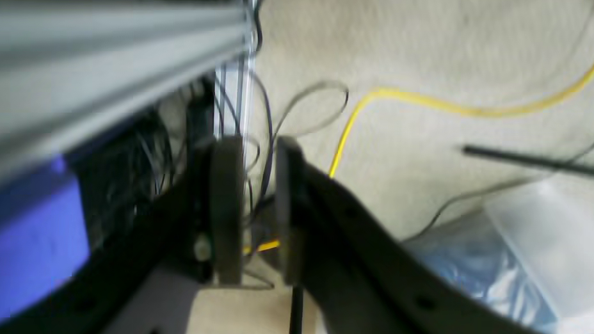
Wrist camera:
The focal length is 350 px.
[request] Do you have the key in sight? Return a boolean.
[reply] False
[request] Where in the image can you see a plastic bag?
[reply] x=493, y=275
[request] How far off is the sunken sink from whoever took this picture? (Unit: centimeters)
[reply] This image doesn't seem to have a sunken sink in it.
